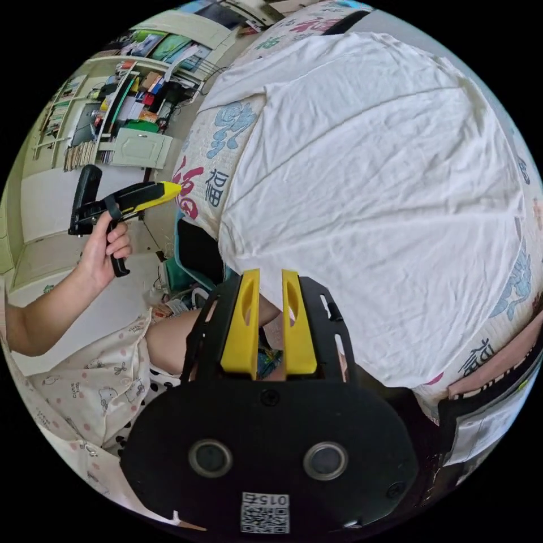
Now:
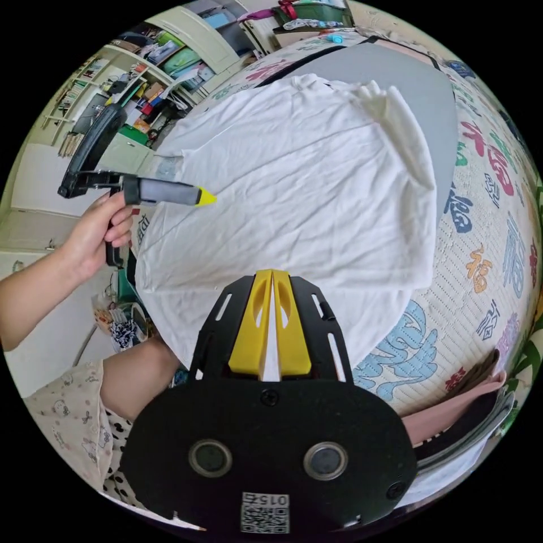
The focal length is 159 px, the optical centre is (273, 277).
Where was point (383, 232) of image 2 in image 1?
out of view
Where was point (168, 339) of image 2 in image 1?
hidden
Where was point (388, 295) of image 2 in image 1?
out of view
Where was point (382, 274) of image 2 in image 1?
out of view
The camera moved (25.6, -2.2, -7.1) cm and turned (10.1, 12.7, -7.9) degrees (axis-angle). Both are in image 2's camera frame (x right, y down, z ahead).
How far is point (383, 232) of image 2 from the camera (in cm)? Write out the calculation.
In image 1: out of view, so can't triangulate
Estimated depth ≈ 18.4 cm
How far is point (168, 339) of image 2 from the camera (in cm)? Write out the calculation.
In image 1: hidden, so can't triangulate
Estimated depth ≈ 34.1 cm
